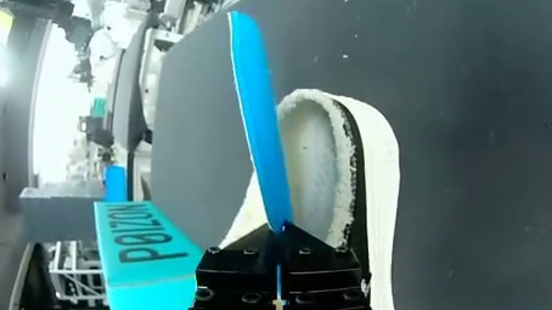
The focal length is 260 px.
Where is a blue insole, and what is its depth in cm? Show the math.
Position in the image: (254, 117)
Endpoints: (243, 124), (278, 118)
Apparent span = sqrt((278 - 243)**2 + (124 - 118)**2) = 36 px
True span ~ 1.5 cm
Depth = focal length * true span / apparent span = 260 * 1.5 / 36 = 10.8 cm
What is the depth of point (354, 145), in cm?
11.6
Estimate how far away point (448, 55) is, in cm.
12.7
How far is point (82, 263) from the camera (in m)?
2.792
